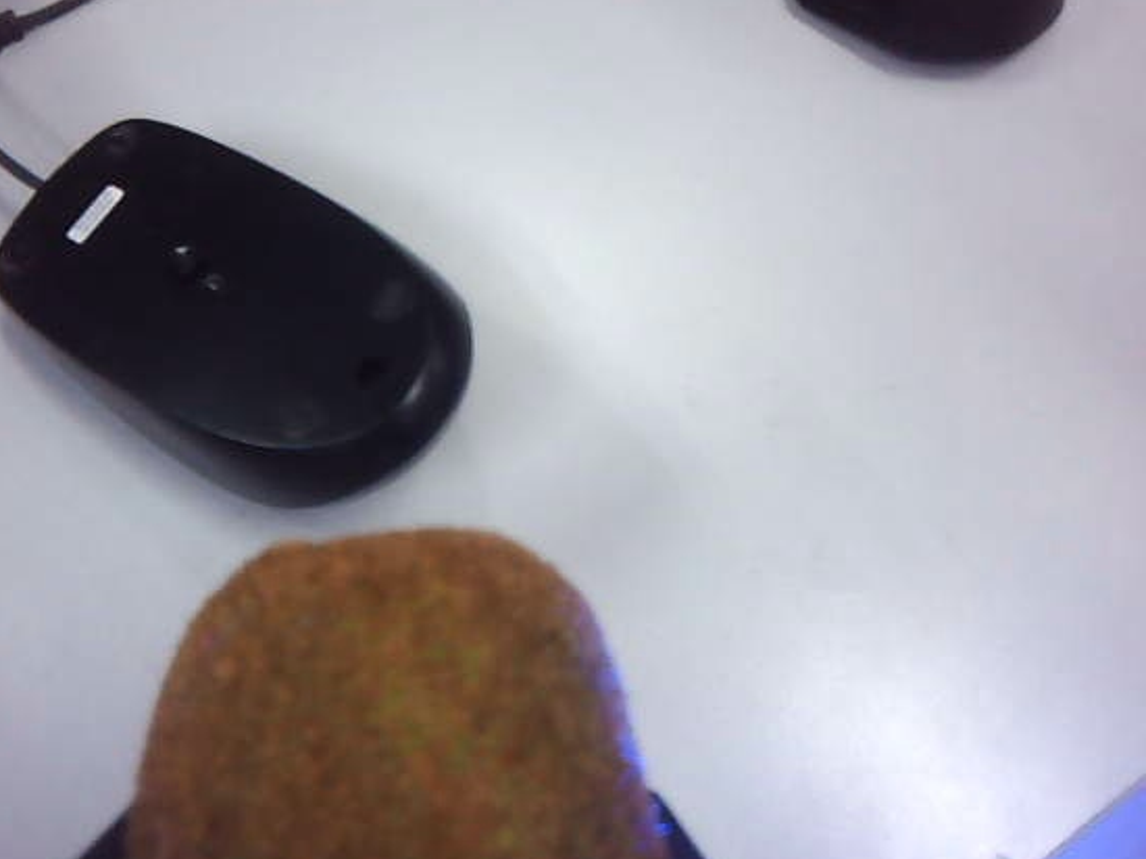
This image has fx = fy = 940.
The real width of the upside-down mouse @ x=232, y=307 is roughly 5.1 cm.
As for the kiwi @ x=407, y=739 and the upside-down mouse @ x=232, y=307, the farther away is the upside-down mouse.
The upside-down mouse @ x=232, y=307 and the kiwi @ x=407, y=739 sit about 11.6 cm from each other.
